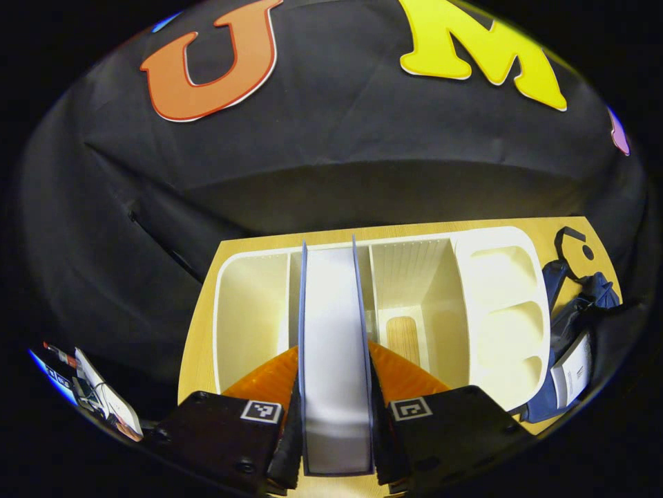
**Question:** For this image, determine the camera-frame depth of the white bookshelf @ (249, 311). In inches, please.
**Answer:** 9.4 in or so.

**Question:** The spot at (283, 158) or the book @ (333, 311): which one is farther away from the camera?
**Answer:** The farther one is the spot at (283, 158).

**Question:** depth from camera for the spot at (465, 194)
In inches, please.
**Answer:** The spot at (465, 194) sits about 13.8 in away.

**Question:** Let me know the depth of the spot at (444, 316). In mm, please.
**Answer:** I'd say 226 mm.

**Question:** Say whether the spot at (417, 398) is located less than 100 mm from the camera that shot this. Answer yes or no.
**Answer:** Yes.

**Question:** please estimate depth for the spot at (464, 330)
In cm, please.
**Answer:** The camera is 16.9 cm from the spot at (464, 330).

